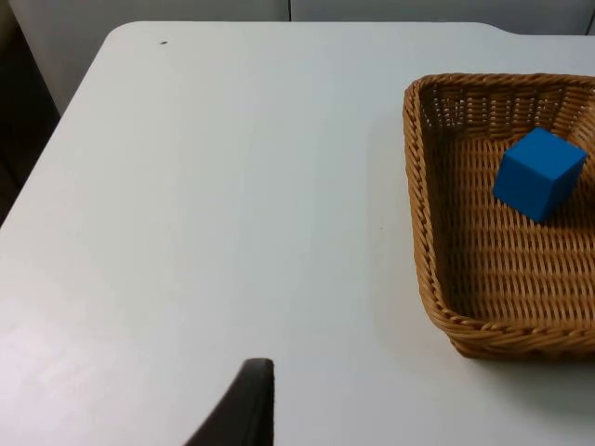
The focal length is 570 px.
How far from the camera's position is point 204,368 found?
0.44 meters

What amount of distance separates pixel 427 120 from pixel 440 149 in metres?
0.03

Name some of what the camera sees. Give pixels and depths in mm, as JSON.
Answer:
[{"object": "blue cube", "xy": [539, 174], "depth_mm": 471}, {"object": "basket", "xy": [423, 223], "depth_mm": 446}]

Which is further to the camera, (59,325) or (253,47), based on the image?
(253,47)

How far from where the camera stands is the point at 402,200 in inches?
21.57

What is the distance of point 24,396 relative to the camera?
0.43 metres

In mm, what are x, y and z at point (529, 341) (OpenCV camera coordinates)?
(150, 71, 377)

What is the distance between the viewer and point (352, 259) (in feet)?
1.65

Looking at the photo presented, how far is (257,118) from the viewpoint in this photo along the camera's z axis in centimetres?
64.2

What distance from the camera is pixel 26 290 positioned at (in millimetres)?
499

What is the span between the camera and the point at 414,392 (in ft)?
1.38

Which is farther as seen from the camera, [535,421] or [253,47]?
[253,47]

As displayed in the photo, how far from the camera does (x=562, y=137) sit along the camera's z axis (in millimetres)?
576

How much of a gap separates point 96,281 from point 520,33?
648 mm

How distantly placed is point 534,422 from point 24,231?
18.38 inches

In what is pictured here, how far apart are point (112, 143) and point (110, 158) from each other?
0.078 ft

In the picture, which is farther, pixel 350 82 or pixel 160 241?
pixel 350 82

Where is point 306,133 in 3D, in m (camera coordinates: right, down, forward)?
(0.006, -0.109, 0.621)
